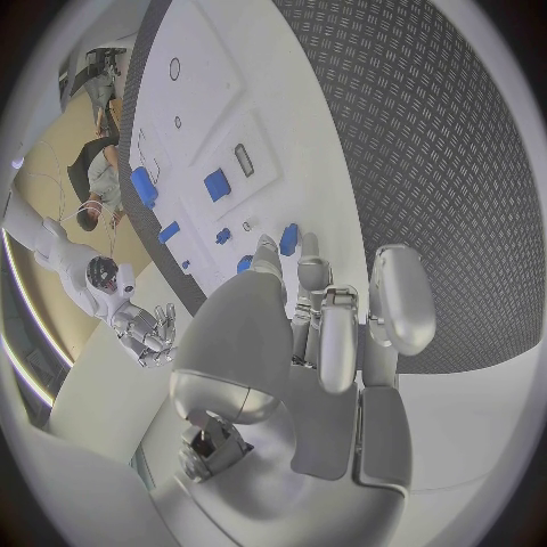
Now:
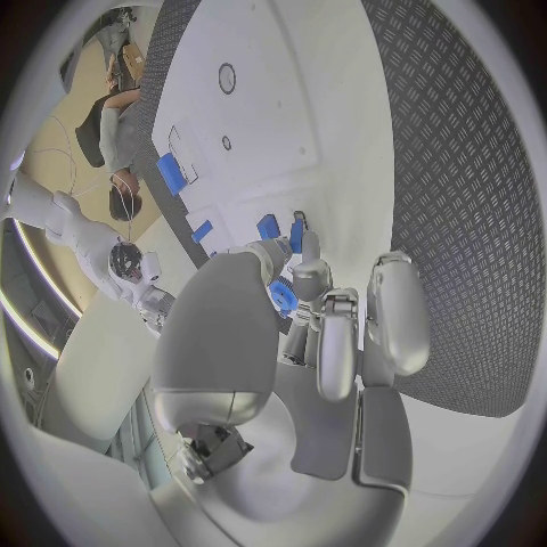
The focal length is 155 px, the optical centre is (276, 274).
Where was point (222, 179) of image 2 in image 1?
[180, 165]
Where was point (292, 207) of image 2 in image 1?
[233, 147]
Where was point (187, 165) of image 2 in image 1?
[152, 163]
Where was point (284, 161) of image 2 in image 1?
[219, 105]
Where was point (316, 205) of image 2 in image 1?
[251, 129]
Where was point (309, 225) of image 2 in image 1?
[251, 155]
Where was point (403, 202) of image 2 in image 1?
[333, 79]
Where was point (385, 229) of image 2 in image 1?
[326, 114]
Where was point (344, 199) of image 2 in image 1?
[276, 109]
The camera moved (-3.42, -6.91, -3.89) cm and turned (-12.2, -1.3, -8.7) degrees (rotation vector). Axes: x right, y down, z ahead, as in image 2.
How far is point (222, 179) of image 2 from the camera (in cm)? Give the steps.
In image 1: (180, 165)
Lens distortion: too large to triangulate
Depth: about 17.4 cm
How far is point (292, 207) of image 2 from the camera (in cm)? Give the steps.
In image 1: (233, 147)
Lens distortion: too large to triangulate
Depth: about 13.5 cm
